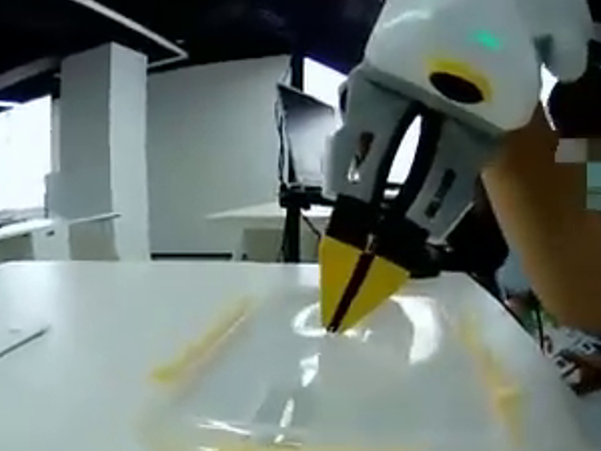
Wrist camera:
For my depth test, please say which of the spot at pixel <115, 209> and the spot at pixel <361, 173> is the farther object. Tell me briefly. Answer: The spot at pixel <115, 209> is more distant.
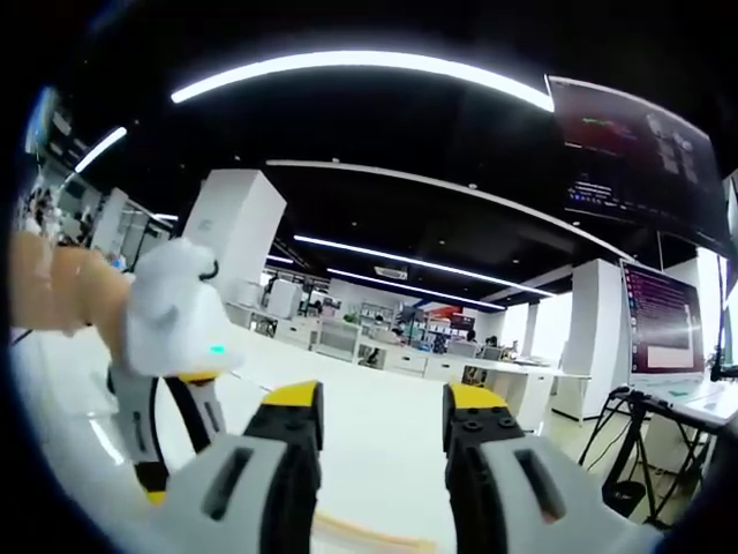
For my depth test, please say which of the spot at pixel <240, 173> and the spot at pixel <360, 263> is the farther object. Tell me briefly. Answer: The spot at pixel <360, 263> is more distant.
